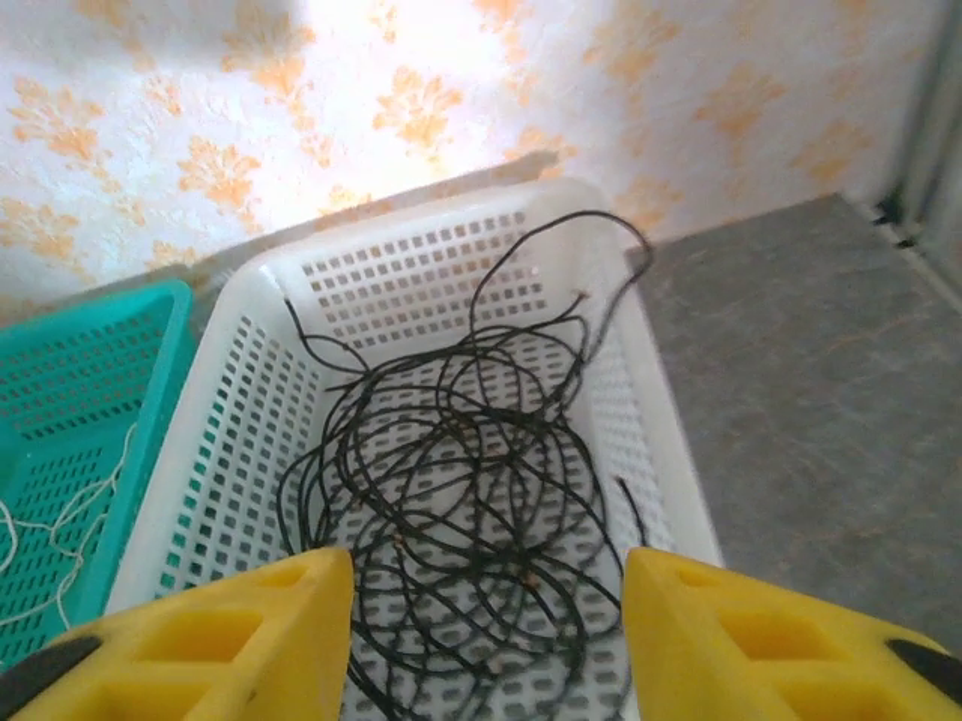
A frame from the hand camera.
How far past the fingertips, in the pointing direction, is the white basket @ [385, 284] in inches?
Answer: 13.4
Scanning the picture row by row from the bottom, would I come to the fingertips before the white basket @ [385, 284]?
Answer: yes
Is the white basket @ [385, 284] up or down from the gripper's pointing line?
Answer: down
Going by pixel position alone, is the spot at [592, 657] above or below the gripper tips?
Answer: below
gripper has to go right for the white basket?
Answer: no
